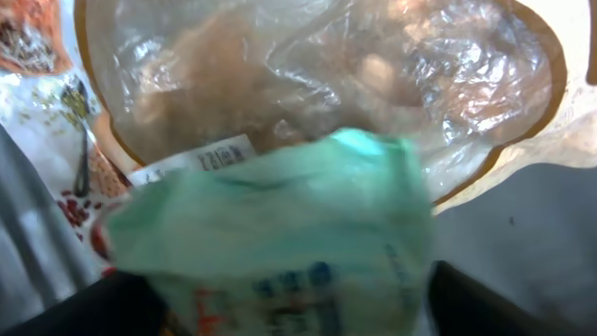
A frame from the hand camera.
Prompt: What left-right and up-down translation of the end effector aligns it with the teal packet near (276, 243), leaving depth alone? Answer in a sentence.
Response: Translate 3 mm to the left and 23 mm up.

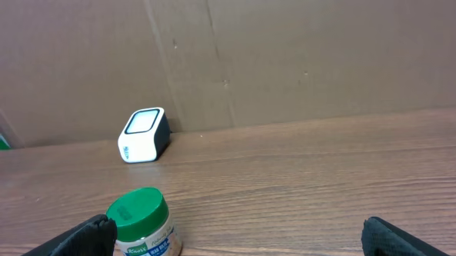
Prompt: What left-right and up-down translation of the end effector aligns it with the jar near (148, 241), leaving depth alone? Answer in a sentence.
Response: Translate 106 mm to the left and 146 mm down.

